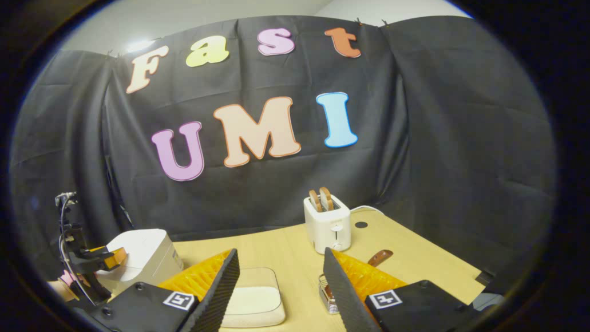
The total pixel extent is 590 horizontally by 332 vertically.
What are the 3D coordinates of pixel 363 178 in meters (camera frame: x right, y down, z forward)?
(0.353, 0.067, 0.889)

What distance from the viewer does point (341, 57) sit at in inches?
32.26

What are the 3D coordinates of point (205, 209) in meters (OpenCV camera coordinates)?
(-0.439, 0.238, 0.799)

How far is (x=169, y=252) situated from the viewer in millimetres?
384

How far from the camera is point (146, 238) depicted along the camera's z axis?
0.362 metres

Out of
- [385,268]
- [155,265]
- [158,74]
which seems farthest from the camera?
[158,74]

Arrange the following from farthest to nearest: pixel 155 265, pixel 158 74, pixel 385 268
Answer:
pixel 158 74
pixel 385 268
pixel 155 265

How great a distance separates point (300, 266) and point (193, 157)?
69.8cm

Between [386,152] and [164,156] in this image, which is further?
[386,152]

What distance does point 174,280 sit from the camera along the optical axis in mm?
72

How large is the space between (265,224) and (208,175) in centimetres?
39.5

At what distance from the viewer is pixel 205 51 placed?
2.231 feet

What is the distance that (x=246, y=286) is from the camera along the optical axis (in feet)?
1.359

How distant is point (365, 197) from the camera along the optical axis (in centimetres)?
91.2

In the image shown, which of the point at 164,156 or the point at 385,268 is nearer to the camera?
the point at 385,268

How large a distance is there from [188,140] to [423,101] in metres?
1.242

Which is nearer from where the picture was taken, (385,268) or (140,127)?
(385,268)

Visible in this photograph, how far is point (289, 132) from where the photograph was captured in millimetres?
820

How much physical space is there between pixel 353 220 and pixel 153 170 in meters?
1.019

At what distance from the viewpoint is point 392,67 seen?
83.7cm

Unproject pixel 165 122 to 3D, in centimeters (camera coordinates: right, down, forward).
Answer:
(-62.4, -25.4, 70.1)

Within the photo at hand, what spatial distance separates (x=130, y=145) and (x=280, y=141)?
30.30 inches

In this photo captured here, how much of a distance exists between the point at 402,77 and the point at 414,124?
0.339 metres
